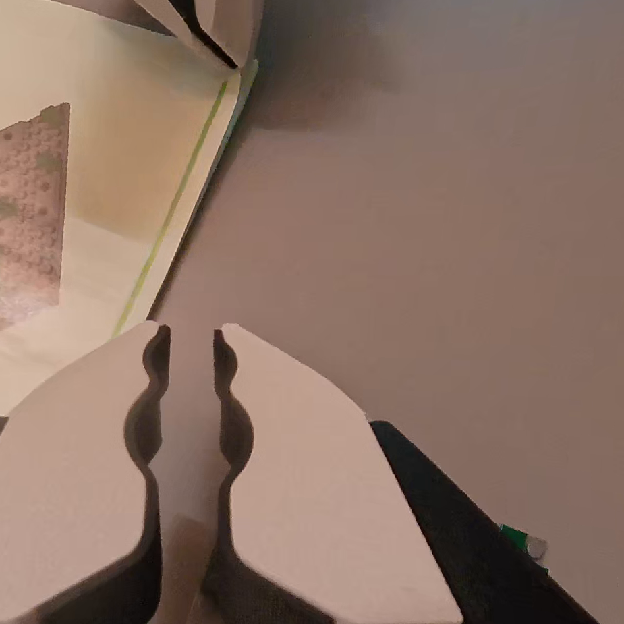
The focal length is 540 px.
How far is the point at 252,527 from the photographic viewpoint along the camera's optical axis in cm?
7.2

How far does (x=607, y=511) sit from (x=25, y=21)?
0.902 feet

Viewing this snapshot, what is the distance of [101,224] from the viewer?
18.9 centimetres

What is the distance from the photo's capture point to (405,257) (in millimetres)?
207

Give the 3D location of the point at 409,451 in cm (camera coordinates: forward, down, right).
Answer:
(9.2, 2.3, 1.4)

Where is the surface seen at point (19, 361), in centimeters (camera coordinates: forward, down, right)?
(16.6, 1.7, -10.0)

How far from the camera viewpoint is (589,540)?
0.18 metres

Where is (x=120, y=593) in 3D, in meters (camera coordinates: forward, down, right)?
(0.062, 0.036, -0.024)

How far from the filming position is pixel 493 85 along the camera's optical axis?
0.781ft

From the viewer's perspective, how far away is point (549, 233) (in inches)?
8.67

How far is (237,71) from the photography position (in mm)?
218

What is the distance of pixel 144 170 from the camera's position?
0.20m

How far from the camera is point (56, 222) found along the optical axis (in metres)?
0.19
